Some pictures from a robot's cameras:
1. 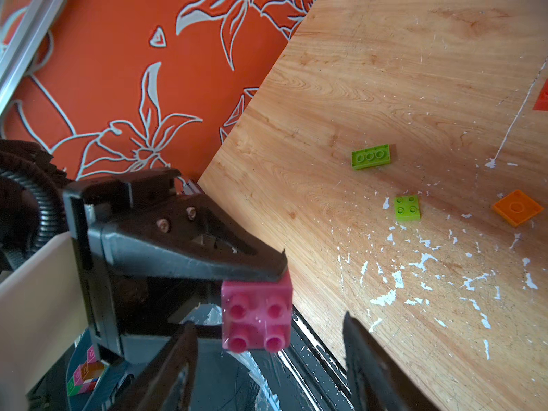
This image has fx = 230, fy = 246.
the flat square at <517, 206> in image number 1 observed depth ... 0.290 meters
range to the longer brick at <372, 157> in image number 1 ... 0.412 meters
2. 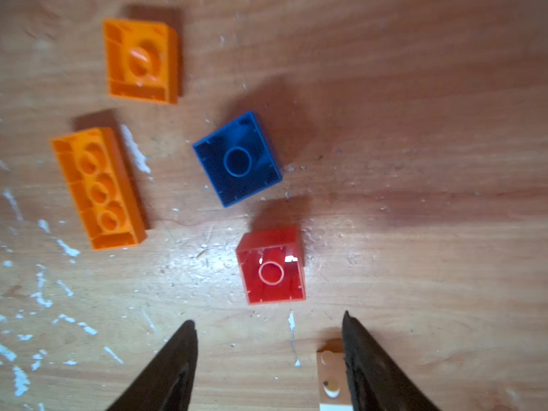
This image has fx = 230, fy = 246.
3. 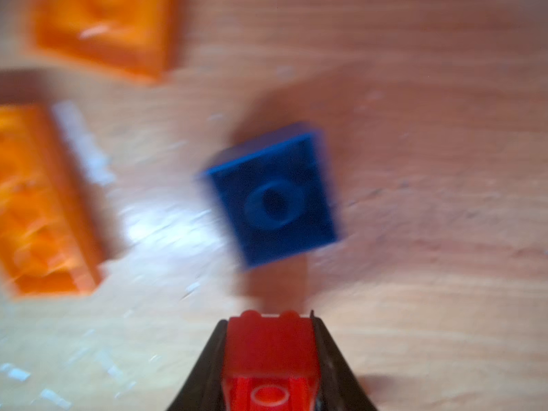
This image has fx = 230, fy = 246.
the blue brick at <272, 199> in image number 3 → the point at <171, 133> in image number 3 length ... 0.042 meters
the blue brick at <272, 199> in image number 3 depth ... 0.069 meters
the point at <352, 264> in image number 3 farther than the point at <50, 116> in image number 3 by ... 0.027 meters
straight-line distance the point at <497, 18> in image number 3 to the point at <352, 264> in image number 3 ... 0.088 meters
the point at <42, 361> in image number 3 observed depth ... 0.128 meters
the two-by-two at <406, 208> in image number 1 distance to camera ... 0.349 meters
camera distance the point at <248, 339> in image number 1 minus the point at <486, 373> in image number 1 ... -0.159 meters
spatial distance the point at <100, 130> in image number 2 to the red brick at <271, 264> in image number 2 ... 0.113 meters
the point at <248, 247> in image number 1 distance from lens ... 0.128 meters
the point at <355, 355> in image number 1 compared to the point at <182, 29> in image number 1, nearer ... The point at <355, 355> in image number 1
